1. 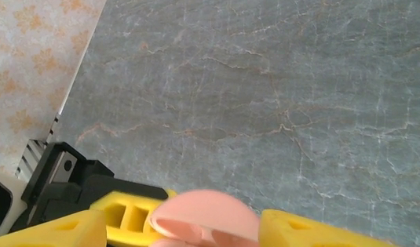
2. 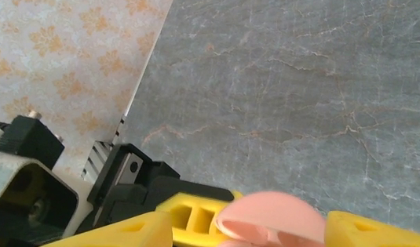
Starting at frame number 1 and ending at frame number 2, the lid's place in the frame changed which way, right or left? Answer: right
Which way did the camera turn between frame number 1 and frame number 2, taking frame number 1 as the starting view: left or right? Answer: left
